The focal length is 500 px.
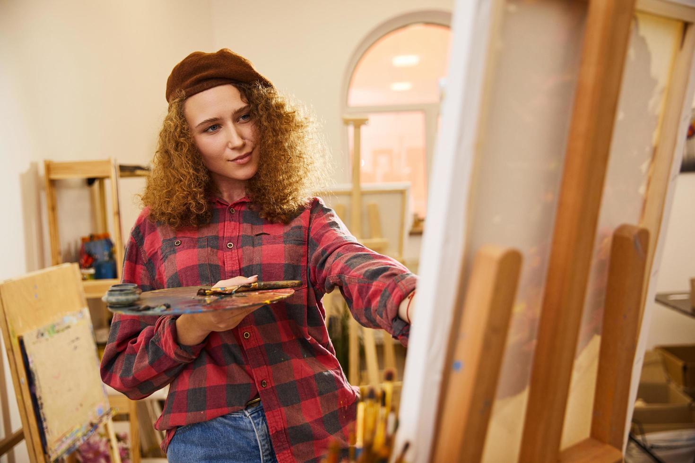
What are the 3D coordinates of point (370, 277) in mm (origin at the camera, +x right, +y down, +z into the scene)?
(38, 76, 820)

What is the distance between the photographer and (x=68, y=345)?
1.66 metres

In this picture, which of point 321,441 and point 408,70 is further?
point 408,70

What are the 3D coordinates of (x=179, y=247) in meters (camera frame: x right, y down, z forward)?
(-0.34, 0.03, 1.03)

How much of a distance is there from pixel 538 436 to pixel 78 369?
1.59 metres

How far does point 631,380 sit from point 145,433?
2.52m

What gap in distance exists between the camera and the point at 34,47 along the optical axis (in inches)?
78.2

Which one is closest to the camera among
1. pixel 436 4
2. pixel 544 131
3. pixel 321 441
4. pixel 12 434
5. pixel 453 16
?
pixel 453 16

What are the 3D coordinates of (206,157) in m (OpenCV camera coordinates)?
(-0.30, -0.16, 1.06)

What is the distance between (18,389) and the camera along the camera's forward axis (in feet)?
4.70

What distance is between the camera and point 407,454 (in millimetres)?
525

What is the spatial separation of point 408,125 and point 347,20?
96cm

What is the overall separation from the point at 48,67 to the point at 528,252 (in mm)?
2177

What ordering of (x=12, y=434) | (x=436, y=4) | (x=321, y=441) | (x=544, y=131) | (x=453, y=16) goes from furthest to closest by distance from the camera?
(x=436, y=4) → (x=12, y=434) → (x=321, y=441) → (x=544, y=131) → (x=453, y=16)

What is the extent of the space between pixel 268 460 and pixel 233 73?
77cm

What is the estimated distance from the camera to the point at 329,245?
99cm

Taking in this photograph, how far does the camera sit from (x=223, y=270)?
1020 millimetres

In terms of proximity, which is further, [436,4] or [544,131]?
[436,4]

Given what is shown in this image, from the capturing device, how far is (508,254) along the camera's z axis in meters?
0.47

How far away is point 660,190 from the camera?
695 millimetres

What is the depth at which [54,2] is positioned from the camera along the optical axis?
82.3 inches

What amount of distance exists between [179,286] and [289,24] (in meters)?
3.21
